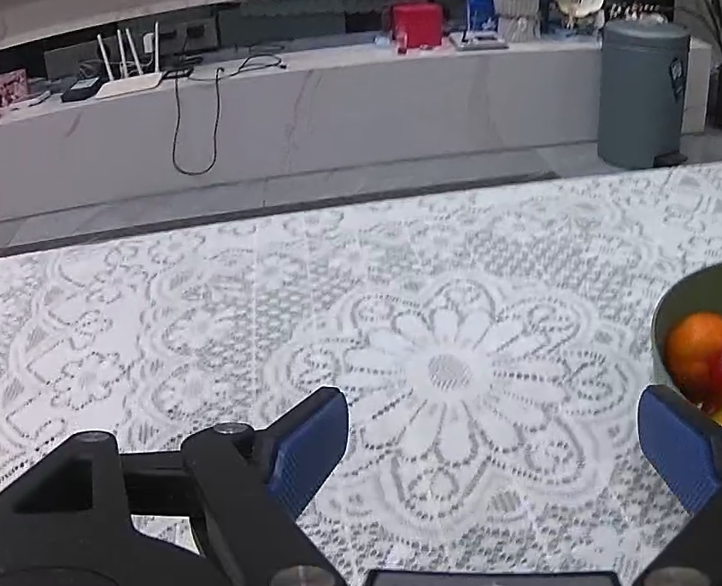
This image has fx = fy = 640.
How much distance separates the camera from the point at x=314, y=59?
A: 1.00 m
B: 1.77 m
C: 3.12 m
=> B
For the point at x=85, y=229 and the point at x=612, y=219, whose distance to the camera is larger?
A: the point at x=612, y=219
B: the point at x=85, y=229
=> B
Please compute the straight-line distance between the point at x=430, y=147 and the point at x=55, y=97.
A: 0.65 m
B: 1.20 m
C: 2.20 m
=> B
Let me know whether the point at x=167, y=153 is farther from the camera than 1.2 m.
A: No
B: Yes
=> B
What is the Euclidean distance between the point at x=314, y=59 and the point at x=85, y=229?
A: 0.82 m
B: 0.44 m
=> A
